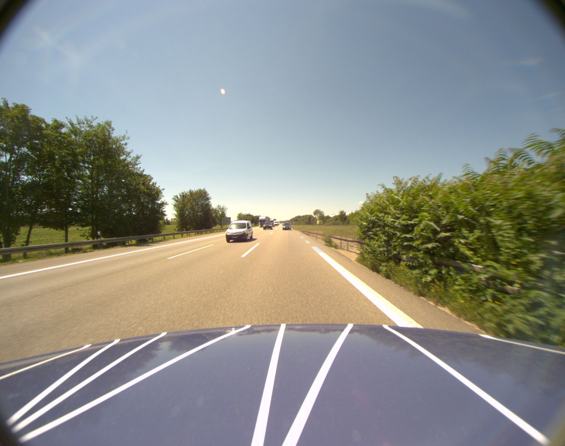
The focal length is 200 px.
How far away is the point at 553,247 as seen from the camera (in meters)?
2.27

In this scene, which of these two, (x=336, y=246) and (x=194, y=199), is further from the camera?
(x=194, y=199)

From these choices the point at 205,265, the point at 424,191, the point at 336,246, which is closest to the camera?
the point at 424,191

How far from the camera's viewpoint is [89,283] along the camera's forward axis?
19.8 ft

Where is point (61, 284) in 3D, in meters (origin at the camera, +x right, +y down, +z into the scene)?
(-6.76, 1.79, 6.04)

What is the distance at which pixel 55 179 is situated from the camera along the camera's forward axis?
15329 millimetres

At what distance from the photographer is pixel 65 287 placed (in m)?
5.75

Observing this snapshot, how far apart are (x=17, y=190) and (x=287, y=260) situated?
66.1 ft

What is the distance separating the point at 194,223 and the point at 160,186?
1410 centimetres

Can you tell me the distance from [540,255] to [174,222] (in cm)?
4039

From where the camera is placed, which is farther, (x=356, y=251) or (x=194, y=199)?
(x=194, y=199)

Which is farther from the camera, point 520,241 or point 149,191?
point 149,191

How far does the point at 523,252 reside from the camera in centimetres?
247

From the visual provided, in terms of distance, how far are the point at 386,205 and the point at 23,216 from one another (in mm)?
22220

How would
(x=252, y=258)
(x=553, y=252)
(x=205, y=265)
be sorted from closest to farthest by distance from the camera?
(x=553, y=252) → (x=205, y=265) → (x=252, y=258)

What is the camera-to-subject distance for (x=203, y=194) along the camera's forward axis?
42330 millimetres

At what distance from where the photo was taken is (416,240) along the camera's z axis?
4.53m

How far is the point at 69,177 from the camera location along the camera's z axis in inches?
628

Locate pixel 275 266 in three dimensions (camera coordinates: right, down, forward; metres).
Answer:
(-0.31, 1.54, 7.39)

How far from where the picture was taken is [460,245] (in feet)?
11.2

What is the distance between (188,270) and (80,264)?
20.4ft

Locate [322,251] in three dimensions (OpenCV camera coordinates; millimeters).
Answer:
(2091, 1391, 10618)

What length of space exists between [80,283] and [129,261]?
391 cm
